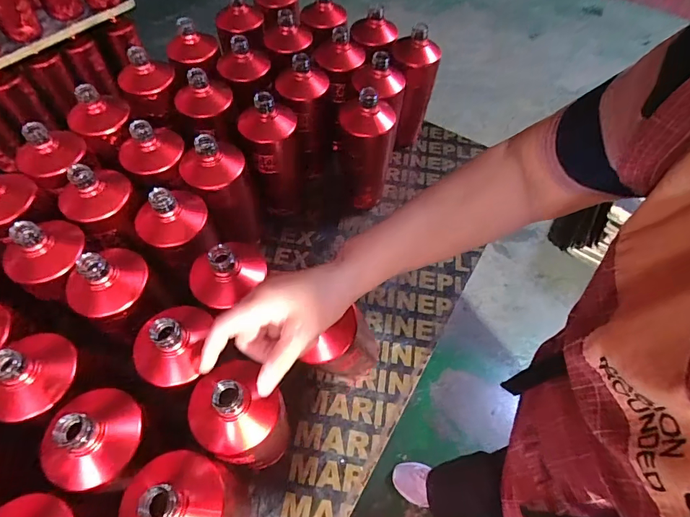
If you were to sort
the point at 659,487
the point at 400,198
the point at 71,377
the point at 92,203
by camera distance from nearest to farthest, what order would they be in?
the point at 659,487 → the point at 71,377 → the point at 92,203 → the point at 400,198

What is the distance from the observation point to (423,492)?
1134mm

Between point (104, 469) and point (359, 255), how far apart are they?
0.279 m

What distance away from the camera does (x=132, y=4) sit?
0.990m

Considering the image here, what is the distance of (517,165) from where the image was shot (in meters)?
0.360

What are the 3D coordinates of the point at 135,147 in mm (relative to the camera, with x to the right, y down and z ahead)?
(-263, -139, 510)

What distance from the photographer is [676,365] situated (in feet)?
0.632

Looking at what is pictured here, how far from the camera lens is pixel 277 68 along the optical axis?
653 millimetres

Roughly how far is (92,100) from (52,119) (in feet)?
1.963

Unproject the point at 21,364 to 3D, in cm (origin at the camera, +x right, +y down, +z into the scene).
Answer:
(-28.6, 9.3, 35.9)

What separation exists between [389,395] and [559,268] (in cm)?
127.5

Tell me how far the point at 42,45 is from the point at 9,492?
0.891m

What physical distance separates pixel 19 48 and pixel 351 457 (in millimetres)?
1042

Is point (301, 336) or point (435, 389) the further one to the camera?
point (435, 389)

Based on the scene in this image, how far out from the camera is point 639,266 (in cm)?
27.0

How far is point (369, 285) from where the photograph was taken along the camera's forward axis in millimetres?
365

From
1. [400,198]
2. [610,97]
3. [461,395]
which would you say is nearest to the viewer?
[610,97]

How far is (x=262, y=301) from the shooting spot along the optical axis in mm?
341

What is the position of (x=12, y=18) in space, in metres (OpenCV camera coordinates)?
(-0.672, -0.485, 0.823)

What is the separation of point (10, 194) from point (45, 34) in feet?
2.021

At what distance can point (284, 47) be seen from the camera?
25.83 inches

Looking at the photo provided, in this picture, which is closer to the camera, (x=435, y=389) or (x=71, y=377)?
(x=71, y=377)

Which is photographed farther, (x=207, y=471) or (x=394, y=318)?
(x=394, y=318)
